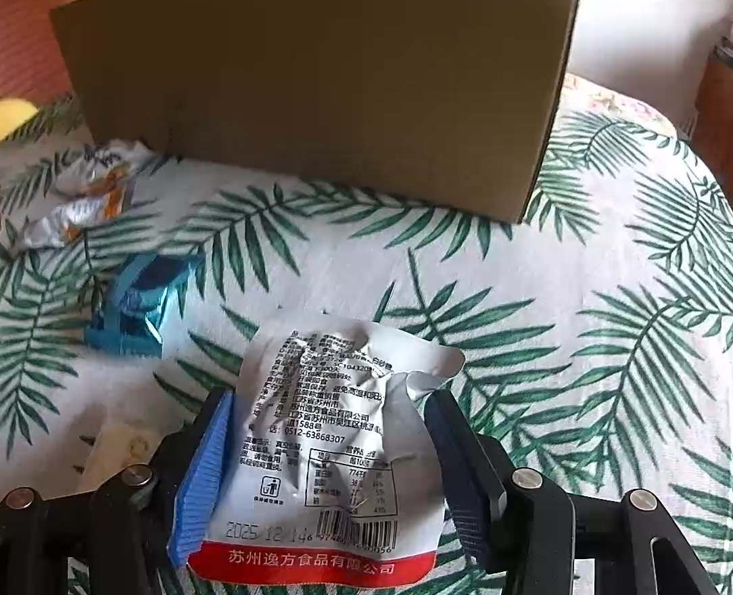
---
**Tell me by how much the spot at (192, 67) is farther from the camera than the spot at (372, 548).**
approx. 8.8 cm

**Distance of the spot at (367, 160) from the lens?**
approx. 19.9 cm

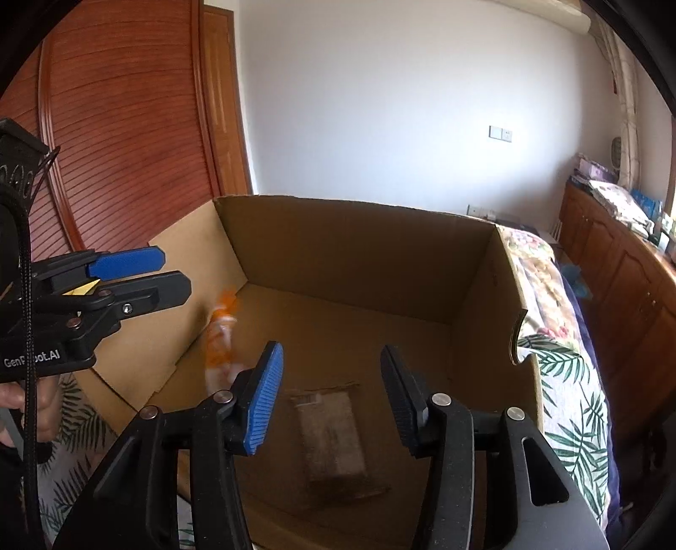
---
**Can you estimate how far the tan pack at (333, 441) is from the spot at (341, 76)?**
approx. 191.0 cm

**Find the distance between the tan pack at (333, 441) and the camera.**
approx. 17.3 cm

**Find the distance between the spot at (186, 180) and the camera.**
approx. 89.1 cm

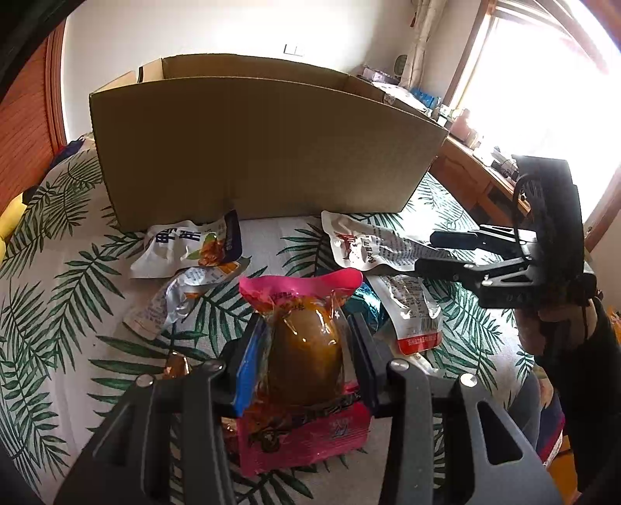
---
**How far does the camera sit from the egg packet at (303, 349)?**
approx. 9.6 cm

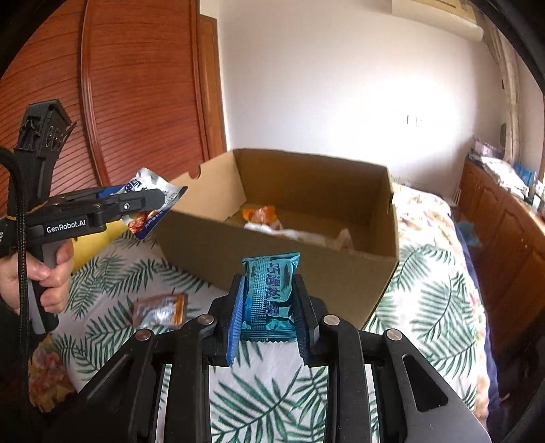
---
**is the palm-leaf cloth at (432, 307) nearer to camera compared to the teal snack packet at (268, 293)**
no

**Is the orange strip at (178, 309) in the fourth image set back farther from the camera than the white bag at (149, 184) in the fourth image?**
yes

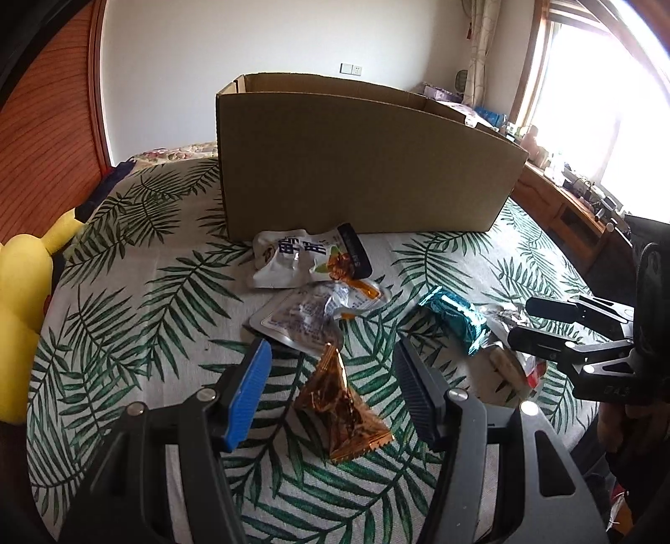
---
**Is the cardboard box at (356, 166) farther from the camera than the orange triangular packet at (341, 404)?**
yes

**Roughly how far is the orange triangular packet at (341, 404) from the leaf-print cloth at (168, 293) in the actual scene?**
approx. 14.0 cm

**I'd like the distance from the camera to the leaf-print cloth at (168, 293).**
approx. 15.8 cm

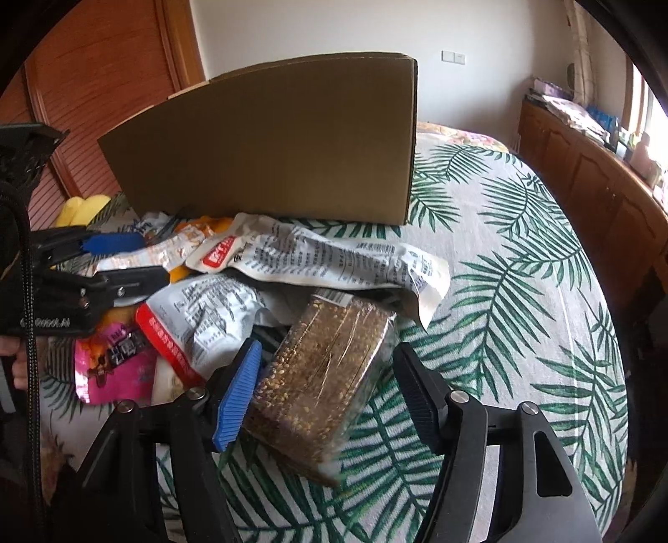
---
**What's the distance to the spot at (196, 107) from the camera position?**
approx. 13.1 cm

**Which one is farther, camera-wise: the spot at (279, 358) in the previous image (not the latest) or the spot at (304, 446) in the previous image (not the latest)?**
the spot at (279, 358) in the previous image (not the latest)

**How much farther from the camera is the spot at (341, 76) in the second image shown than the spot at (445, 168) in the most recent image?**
111.4 cm

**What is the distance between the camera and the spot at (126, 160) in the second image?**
approx. 59.8 cm

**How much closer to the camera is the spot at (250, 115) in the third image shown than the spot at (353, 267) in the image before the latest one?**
5.4 cm

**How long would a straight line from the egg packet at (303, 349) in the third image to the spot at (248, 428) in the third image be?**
approx. 5.1 cm

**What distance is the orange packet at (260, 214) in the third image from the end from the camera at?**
approx. 38.5 cm

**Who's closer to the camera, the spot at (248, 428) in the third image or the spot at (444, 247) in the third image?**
the spot at (248, 428) in the third image

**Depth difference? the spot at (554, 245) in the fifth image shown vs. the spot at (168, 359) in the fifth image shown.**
approx. 19.1 cm

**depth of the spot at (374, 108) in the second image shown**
approx. 144.8 cm

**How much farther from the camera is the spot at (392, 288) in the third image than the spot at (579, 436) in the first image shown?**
3.9 cm

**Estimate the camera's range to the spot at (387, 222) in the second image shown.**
approx. 21.9 cm

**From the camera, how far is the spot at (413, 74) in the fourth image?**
approx. 107.6 cm

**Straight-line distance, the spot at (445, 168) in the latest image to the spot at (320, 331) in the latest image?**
approx. 23.6 cm

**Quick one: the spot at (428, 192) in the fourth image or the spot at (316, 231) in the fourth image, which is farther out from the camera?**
the spot at (428, 192) in the fourth image

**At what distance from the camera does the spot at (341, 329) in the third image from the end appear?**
approx. 6.8 cm

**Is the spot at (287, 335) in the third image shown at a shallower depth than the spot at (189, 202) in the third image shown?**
yes

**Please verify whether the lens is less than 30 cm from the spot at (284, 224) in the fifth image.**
yes

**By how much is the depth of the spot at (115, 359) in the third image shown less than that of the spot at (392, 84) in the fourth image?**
112.8 cm

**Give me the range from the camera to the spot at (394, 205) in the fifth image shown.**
approx. 21.6 cm

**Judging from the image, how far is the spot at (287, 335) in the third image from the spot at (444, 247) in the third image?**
approx. 20.2 cm

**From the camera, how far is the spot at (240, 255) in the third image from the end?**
approx. 20.2 cm

